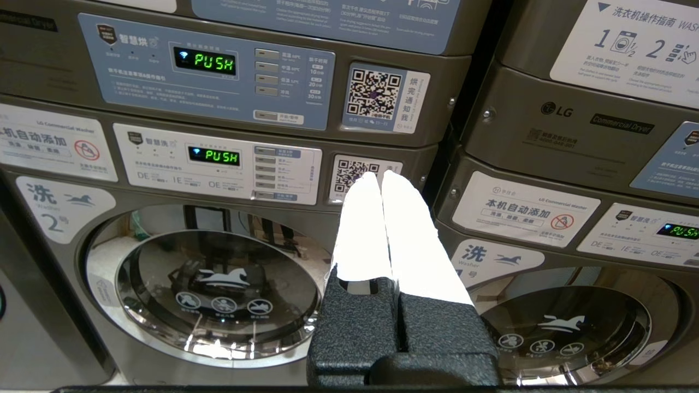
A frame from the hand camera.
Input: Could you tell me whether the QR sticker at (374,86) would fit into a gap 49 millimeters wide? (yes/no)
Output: no
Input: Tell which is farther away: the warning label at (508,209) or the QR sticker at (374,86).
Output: the warning label
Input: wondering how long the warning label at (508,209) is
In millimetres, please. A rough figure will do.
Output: approx. 197 millimeters
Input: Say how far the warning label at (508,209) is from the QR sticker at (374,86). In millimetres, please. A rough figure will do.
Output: approx. 285 millimeters
